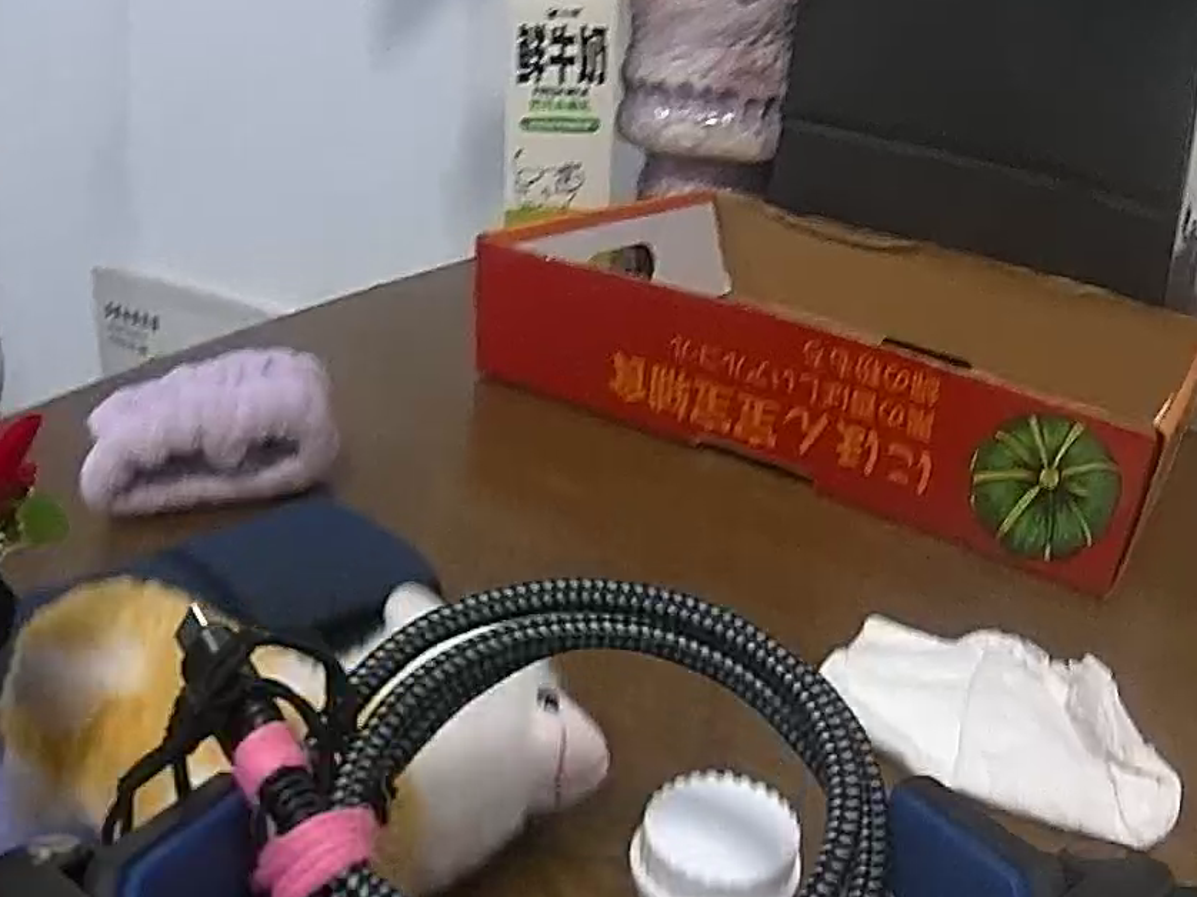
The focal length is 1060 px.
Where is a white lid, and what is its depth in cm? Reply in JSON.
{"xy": [713, 852], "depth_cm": 23.3}
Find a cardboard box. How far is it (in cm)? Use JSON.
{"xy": [974, 400], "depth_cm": 37.5}
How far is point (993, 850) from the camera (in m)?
0.11
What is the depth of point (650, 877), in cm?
23.5
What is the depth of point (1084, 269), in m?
0.54
